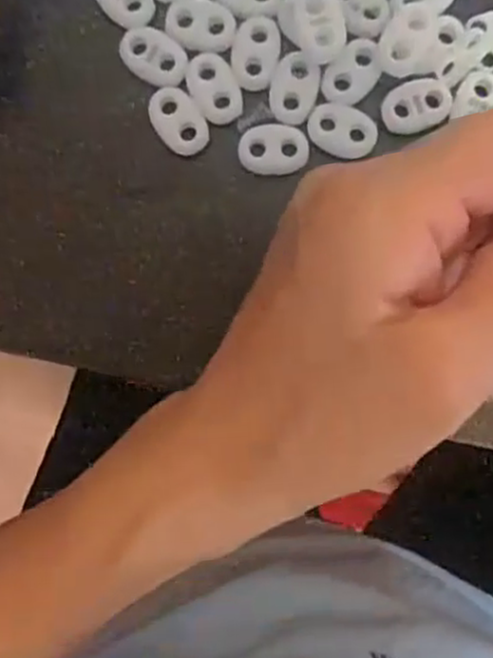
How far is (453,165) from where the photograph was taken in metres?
0.159

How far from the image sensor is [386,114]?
9.36 inches

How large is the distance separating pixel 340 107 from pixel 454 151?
0.087 meters

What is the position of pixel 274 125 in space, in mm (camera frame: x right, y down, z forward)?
(9, -65, 238)

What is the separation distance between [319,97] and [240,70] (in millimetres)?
27

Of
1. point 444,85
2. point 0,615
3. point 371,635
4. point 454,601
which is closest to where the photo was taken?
point 0,615

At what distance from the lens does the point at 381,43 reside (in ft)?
0.762

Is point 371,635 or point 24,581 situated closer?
point 24,581

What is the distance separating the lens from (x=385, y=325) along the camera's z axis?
0.156 meters

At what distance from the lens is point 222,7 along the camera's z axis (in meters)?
0.238

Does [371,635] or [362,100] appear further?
[371,635]

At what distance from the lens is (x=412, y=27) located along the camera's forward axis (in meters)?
0.231

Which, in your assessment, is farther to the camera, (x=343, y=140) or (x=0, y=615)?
(x=343, y=140)

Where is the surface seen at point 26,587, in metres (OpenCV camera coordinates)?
(-0.068, 0.080, 0.218)

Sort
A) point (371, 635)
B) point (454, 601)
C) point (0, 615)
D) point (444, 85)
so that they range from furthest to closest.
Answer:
point (454, 601) > point (371, 635) > point (444, 85) > point (0, 615)

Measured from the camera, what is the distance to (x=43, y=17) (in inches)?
9.40

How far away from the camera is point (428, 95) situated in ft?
0.779

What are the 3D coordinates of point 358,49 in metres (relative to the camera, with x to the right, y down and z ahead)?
(0.036, -0.088, 0.236)

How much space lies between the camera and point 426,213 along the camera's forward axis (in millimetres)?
156

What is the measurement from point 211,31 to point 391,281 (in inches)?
4.94

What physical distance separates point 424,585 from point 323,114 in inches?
8.57

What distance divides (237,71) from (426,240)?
0.359 feet

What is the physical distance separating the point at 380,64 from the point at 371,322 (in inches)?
4.52
